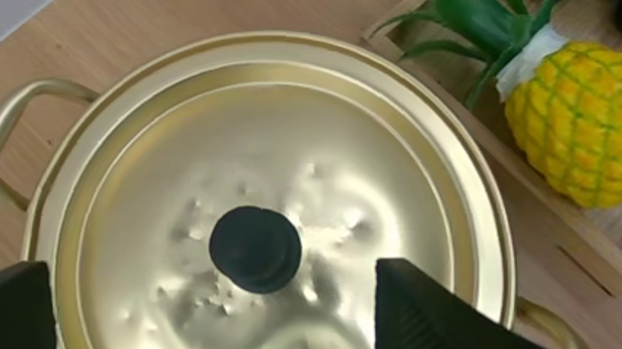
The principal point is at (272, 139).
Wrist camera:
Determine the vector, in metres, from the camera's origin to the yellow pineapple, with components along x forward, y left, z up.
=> (0.208, -0.119, 0.007)
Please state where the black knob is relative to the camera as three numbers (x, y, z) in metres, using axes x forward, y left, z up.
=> (0.170, 0.005, -0.033)
